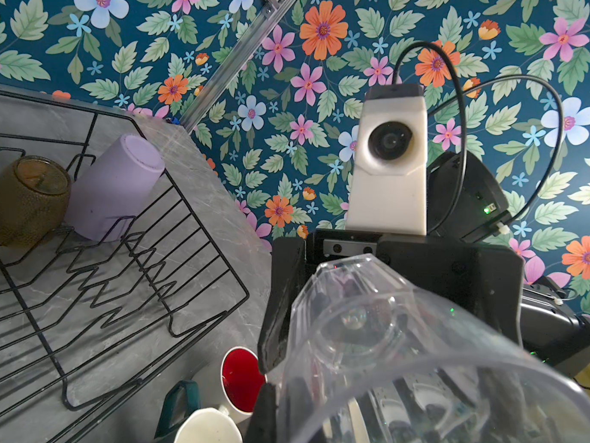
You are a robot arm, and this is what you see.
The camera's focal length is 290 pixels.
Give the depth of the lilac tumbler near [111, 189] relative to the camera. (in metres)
0.358 metres
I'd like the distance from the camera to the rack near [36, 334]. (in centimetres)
29.7 centimetres
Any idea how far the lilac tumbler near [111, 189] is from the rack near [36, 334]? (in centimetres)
16.6 centimetres
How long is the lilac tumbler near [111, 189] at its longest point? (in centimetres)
14.7 centimetres
